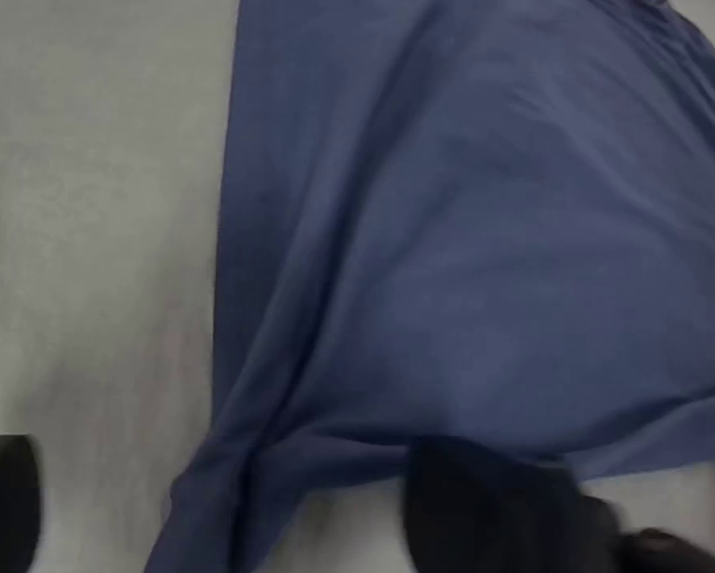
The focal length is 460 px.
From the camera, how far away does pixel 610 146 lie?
276mm

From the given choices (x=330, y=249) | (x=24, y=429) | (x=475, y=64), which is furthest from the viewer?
(x=475, y=64)

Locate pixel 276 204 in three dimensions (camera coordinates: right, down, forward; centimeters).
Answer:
(-3.2, -3.3, 18.1)

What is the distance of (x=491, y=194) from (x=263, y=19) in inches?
6.24

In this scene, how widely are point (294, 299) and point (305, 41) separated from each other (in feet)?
0.512

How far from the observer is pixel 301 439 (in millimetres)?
143

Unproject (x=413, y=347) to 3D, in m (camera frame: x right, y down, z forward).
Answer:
(0.021, 0.022, 0.171)

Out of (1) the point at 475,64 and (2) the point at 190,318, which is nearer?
(2) the point at 190,318

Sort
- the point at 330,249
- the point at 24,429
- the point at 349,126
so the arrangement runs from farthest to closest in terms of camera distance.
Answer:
1. the point at 349,126
2. the point at 330,249
3. the point at 24,429

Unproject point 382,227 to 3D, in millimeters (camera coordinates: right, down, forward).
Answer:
(10, -23, 187)

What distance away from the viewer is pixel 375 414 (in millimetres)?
155

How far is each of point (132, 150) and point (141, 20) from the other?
0.330 feet

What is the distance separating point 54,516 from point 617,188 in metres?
0.314

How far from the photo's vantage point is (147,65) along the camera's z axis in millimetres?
192

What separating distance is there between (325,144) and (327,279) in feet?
0.223

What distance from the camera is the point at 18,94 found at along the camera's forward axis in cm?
16.3

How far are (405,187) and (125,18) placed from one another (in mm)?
182

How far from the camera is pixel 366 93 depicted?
0.740 feet

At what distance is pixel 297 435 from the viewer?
144 mm

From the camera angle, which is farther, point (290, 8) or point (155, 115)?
point (290, 8)

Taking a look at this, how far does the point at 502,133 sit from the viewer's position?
0.239 metres

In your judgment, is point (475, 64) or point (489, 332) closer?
point (489, 332)

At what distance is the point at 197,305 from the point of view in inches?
6.08
